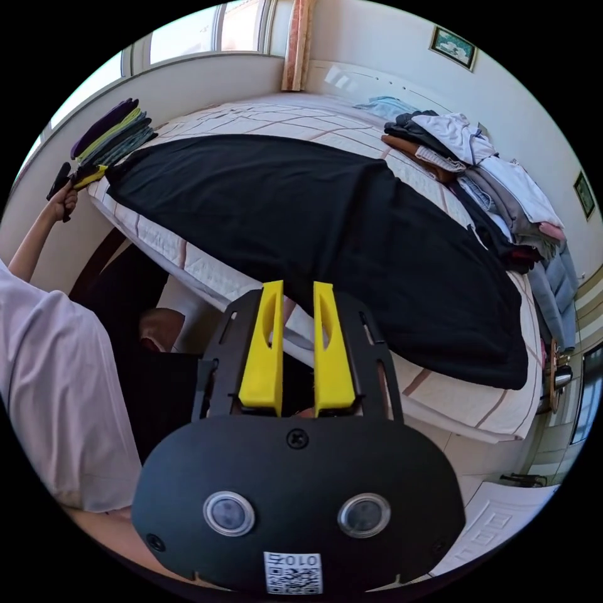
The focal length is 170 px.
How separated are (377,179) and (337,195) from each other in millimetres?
143

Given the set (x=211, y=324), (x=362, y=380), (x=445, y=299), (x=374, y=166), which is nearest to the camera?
(x=362, y=380)

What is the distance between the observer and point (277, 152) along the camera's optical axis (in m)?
0.306

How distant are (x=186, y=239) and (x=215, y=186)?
112 millimetres

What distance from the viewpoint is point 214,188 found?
25.5 centimetres

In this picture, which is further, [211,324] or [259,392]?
[211,324]

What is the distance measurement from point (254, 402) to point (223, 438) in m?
0.018

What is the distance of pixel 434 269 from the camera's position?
0.778 ft

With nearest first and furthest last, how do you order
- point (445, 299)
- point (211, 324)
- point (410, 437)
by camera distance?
point (410, 437)
point (445, 299)
point (211, 324)

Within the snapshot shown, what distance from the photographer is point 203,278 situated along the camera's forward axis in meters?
0.277

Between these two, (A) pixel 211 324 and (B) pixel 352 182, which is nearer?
(B) pixel 352 182

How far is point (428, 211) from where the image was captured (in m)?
0.286

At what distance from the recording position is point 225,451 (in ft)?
0.131

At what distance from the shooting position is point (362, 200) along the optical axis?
10.60 inches

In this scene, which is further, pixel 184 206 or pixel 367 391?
pixel 184 206

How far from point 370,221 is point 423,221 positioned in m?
0.132

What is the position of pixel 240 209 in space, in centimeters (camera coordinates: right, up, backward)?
(-10.0, 15.8, -24.7)

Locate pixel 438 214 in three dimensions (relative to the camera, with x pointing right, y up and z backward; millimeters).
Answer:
(304, 208, -288)

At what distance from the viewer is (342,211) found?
24.9 cm

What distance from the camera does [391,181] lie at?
12.09 inches

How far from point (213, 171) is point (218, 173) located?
0.77 inches

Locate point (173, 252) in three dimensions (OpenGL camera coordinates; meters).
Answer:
(-0.259, 0.109, -0.282)

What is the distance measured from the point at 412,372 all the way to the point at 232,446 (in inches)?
11.54
